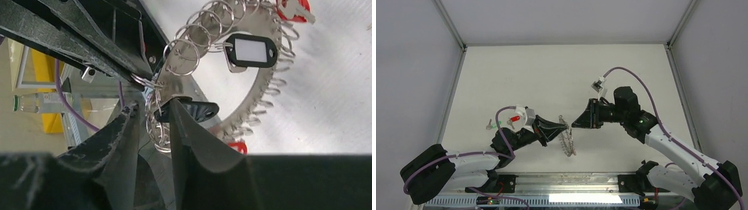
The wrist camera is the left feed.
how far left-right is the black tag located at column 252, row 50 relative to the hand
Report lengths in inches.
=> 2.6 inches to the right
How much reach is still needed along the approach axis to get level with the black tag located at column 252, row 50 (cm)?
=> 4.8 centimeters
